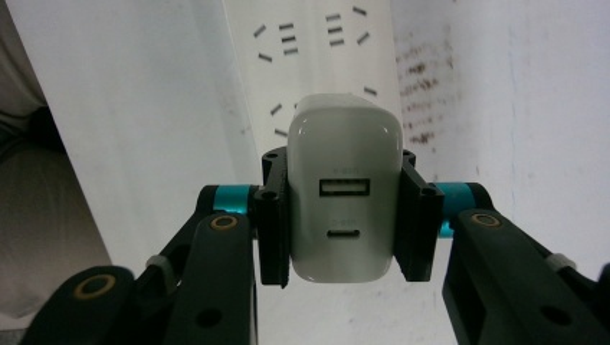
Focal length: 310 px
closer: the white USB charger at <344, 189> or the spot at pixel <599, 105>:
white USB charger at <344, 189>
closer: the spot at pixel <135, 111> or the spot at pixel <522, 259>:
spot at pixel <522, 259>
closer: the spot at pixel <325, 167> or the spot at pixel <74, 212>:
spot at pixel <325, 167>
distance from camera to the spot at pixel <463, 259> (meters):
0.069
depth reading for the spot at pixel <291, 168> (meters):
0.089
